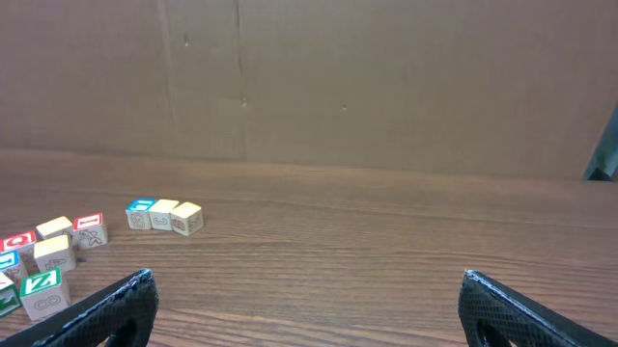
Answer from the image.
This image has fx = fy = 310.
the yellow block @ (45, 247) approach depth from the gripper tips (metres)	0.205
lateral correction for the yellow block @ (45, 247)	left
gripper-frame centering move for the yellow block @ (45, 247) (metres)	left: 0.291, down: 0.148
